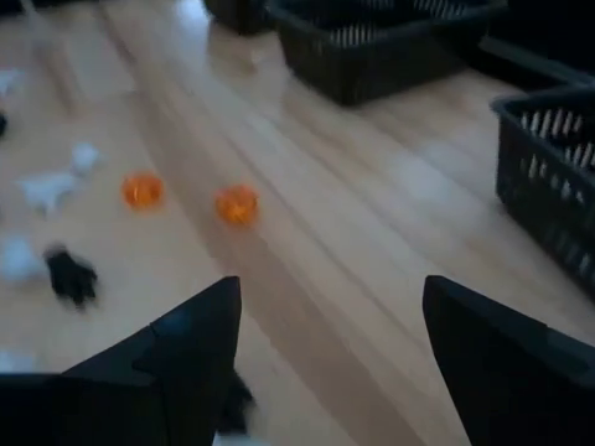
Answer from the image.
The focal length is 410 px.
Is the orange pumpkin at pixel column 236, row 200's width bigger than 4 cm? Nope
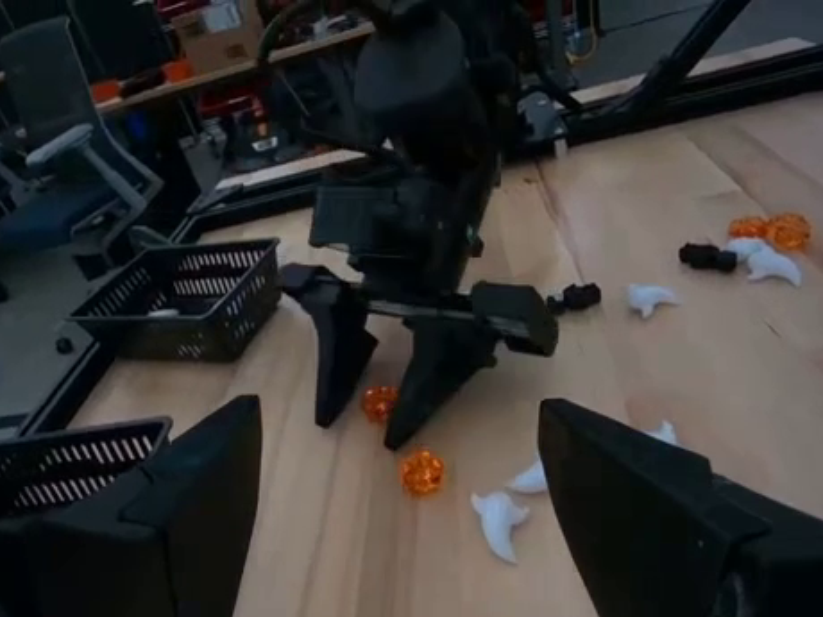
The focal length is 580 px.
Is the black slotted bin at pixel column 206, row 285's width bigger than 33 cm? Nope
